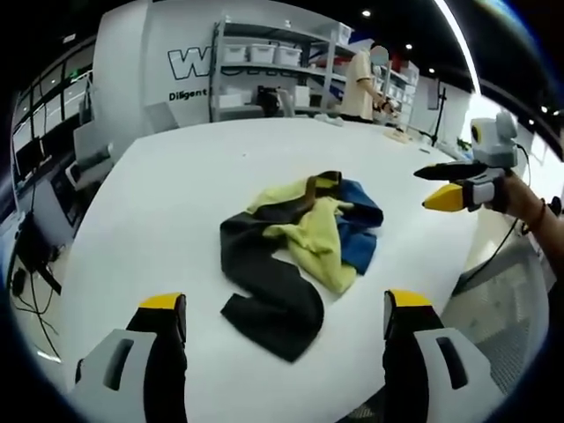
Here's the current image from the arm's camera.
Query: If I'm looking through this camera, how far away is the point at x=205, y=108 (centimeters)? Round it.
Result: 213
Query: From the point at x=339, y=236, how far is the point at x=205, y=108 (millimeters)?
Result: 2658
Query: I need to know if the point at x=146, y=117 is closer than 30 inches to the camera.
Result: No.
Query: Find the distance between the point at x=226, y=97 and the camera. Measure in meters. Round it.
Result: 1.71
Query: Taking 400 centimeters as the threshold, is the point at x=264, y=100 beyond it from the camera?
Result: No.
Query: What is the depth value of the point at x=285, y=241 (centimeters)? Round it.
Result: 27
